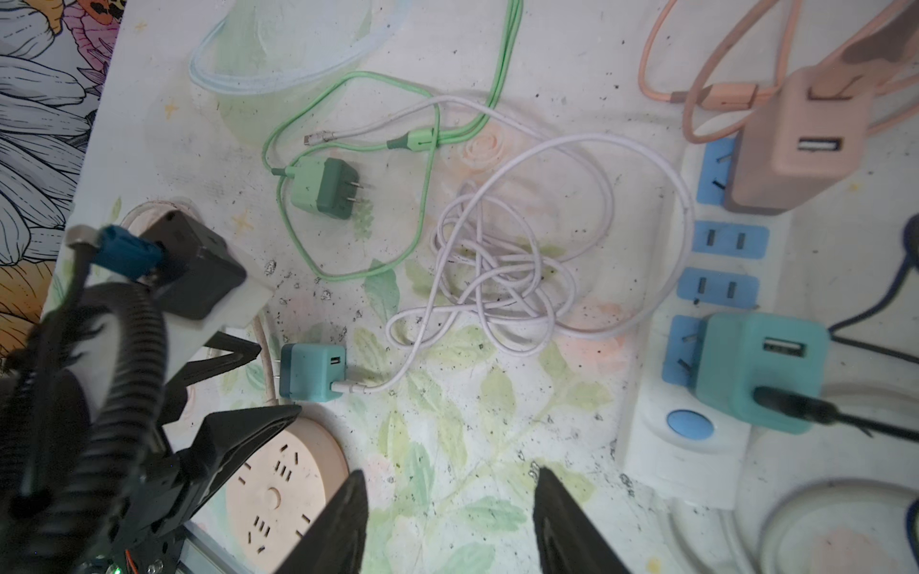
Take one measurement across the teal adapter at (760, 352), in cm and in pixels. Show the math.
Actual size: about 3.9 cm
Edge pixels: (748, 422), (768, 314)
Size in the image = sqrt((768 - 748)^2 + (422 - 314)^2) = 110 px
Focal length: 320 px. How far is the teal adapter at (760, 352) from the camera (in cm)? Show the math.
Distance from the camera = focal length * actual size / size in the image = 320 * 3.9 / 110 = 11.3 cm
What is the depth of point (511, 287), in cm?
22.5
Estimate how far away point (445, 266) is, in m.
0.245
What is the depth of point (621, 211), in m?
0.208
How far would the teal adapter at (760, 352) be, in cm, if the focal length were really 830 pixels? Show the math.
Distance from the camera = focal length * actual size / size in the image = 830 * 3.9 / 110 = 29.4 cm
